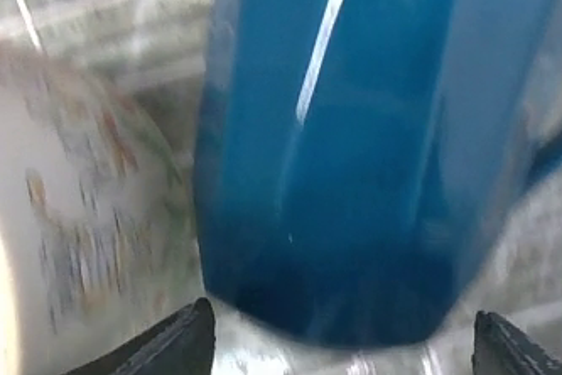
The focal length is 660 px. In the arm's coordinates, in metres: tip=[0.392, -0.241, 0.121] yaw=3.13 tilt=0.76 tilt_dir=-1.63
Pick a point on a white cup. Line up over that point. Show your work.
White cup: at (12, 235)
Going straight down, the gripper lands at: (342, 322)
Error right in the image ≈ -0.049 m
Error up in the image ≈ 0.024 m
Image right, in the arm's axes = (cos(yaw), sin(yaw)) = (cos(3.13), sin(3.13)) = (-1.000, 0.012)
Image up, in the arm's axes = (-sin(yaw), cos(yaw)) = (-0.012, -1.000)
Move = error right × image right + error up × image up = -0.049 × (-1.000, 0.012) + 0.024 × (-0.012, -1.000) = (0.049, -0.025) m
New position = tip + move = (0.392, -0.241) + (0.049, -0.025) = (0.441, -0.266) m
Distance to move = √(0.049² + (-0.025)²) = 0.055 m
Lined up before moving (within 0.02 m)? 0.055 ≥ 0.02, so no
